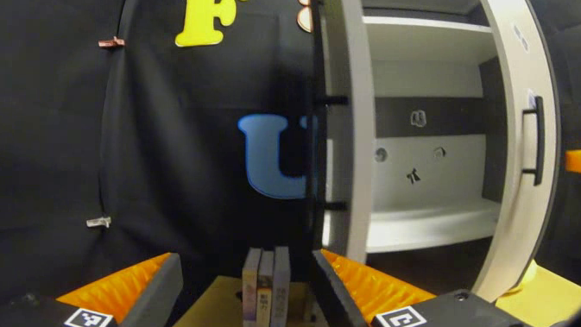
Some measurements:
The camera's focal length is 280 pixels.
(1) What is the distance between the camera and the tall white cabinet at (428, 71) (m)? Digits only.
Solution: 0.683
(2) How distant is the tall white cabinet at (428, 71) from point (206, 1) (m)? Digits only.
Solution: 0.873
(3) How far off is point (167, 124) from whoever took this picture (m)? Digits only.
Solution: 0.898
